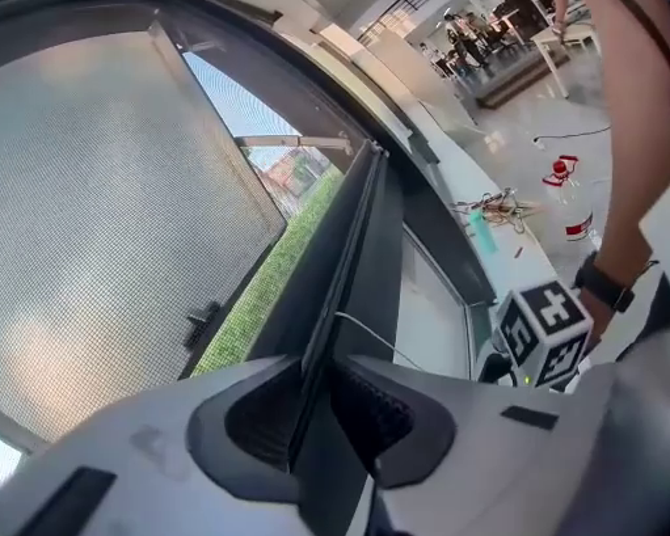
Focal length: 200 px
How far away from the viewer does the point at <194, 211> sit? A rough figure will do. Approx. 38 cm
How far away from the viewer does the point at <361, 168> sit? A rough figure will do. Approx. 27 cm
How far away from the viewer does the point at <239, 231> sit? A rough figure will do. Approx. 49 cm
How far away from the viewer does the point at <266, 189> sit? A rough figure will do. Approx. 54 cm
How far away from the viewer does the point at <275, 119> sit? A rough figure will do. Approx. 41 cm
